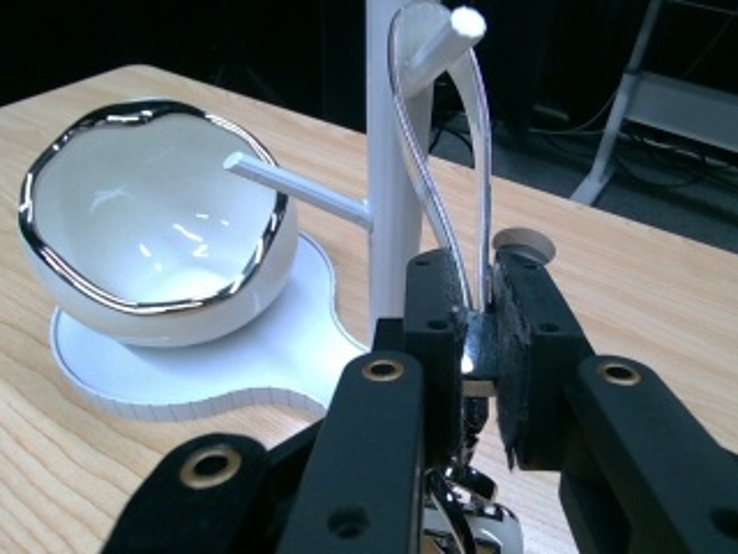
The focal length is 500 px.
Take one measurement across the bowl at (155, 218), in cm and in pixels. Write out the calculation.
Real size ≈ 13.0 cm
Opposite edges: (88, 116), (231, 331)
Apparent size = √((231 − 88)² + (331 − 116)²) = 258 px
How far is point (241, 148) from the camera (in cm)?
28.4
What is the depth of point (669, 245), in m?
0.41
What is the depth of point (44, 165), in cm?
25.0
